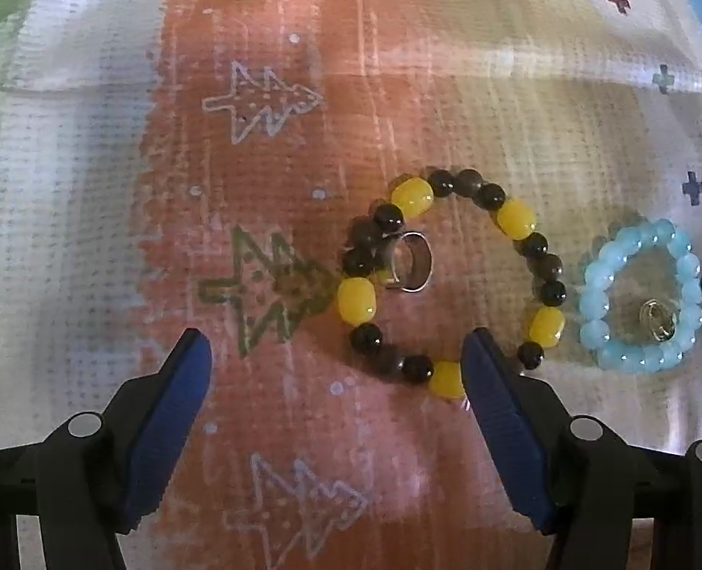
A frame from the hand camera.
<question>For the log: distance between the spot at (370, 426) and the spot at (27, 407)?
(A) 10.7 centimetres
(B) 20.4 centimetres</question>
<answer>A</answer>
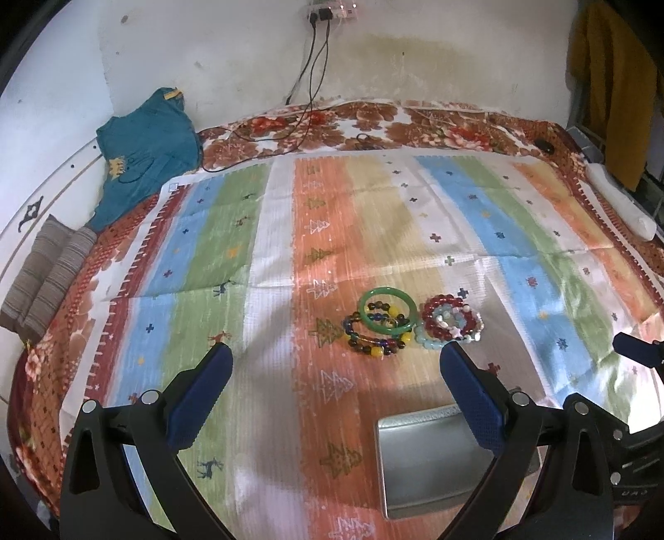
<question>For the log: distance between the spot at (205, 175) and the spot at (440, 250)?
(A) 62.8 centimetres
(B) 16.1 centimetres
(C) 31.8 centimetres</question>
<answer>A</answer>
